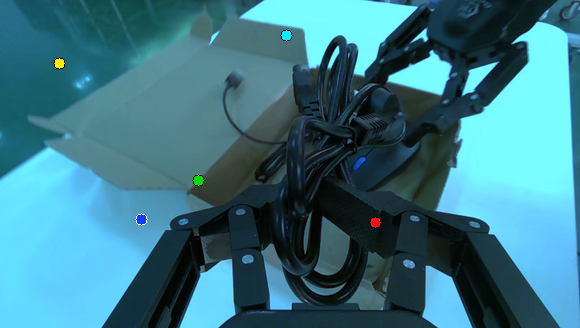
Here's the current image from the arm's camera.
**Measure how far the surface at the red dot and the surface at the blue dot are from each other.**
27.0 cm

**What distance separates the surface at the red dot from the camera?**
12.5 cm

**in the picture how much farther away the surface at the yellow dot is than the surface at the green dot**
183.4 cm

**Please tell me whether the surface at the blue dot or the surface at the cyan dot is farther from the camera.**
The surface at the cyan dot

